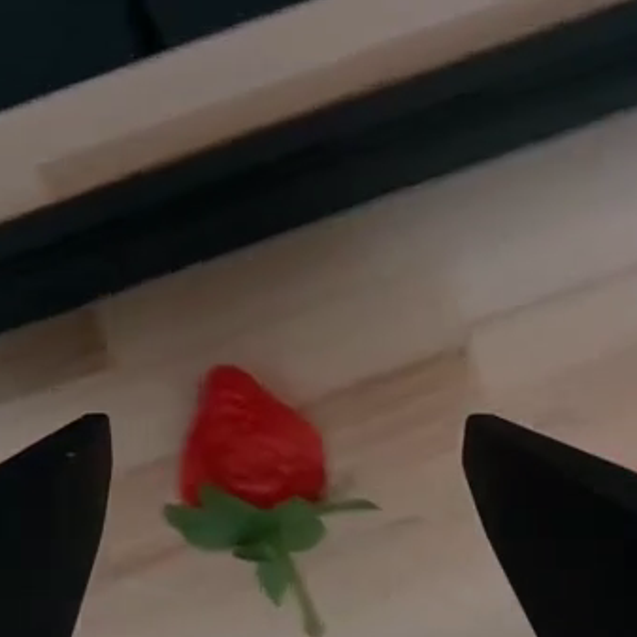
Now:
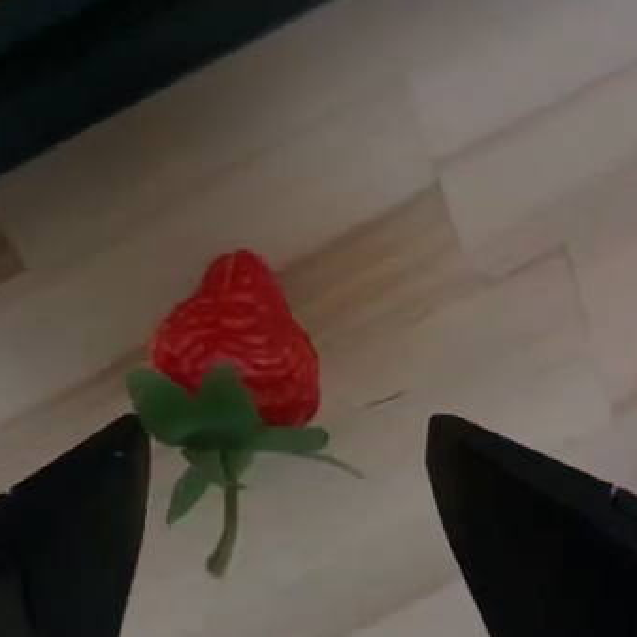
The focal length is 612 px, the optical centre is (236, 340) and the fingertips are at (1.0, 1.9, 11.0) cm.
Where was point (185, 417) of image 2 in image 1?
[213, 525]
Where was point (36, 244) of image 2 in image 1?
[128, 349]
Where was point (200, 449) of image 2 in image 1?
[252, 544]
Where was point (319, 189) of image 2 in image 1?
[364, 337]
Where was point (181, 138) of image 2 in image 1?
[257, 284]
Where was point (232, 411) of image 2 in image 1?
[240, 511]
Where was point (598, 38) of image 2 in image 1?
[611, 243]
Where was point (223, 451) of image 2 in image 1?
[271, 542]
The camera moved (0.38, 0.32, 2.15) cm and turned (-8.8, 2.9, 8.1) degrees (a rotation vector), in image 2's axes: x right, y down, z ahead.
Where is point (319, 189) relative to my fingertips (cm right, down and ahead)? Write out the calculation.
Same point in image 1: (364, 337)
Lens distortion: small
Without the rotation = (364, 337) rotated by (8.8, -2.9, -8.1) degrees = (325, 227)
Parallax in y = 227 − 189 = 38 px
Pixels from centre = 227 − 340 = -113 px
Depth = (focal length × move down − pixels from centre × move ahead) ÷ parallax = (612 × 0.32 − (-113) × 2.15) ÷ 38 = (195.84 − (-242.95)) ÷ 38 = 438.79 ÷ 38 = 11.5 cm
Right of the camera = (x − centre x) × depth ÷ focal length = (319 − 236) × 11.5 ÷ 612 = 1.6 cm
Down from the camera = (y − centre y) × depth ÷ focal length = (189 − 340) × 11.5 ÷ 612 = -2.8 cm
Offset = (right, down, depth) − fingertips = (1.6, -2.8, 11.5) − (1.0, 1.9, 11.0) = (0.6, -4.7, 0.5) cm
Between the fingers? no
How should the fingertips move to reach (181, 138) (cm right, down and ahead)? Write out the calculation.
Same point in image 1: (257, 284)
Lens distortion: small
Without the rotation = (257, 284) rotated by (8.8, -2.9, -8.1) degrees = (211, 187)
Parallax in y = 187 − 138 = 49 px
Pixels from centre = 187 − 340 = -153 px
Depth = (focal length × move down − pixels from centre × move ahead) ÷ parallax = (612 × 0.32 − (-153) × 2.15) ÷ 49 = (195.84 − (-328.95)) ÷ 49 = 524.79 ÷ 49 = 10.7 cm
Right of the camera = (x − centre x) × depth ÷ focal length = (181 − 236) × 10.7 ÷ 612 = -1.0 cm
Down from the camera = (y − centre y) × depth ÷ focal length = (138 − 340) × 10.7 ÷ 612 = -3.5 cm
Offset = (right, down, depth) − fingertips = (-1.0, -3.5, 10.7) − (1.0, 1.9, 11.0) = (-2.0, -5.4, -0.3) cm
Between the fingers? no
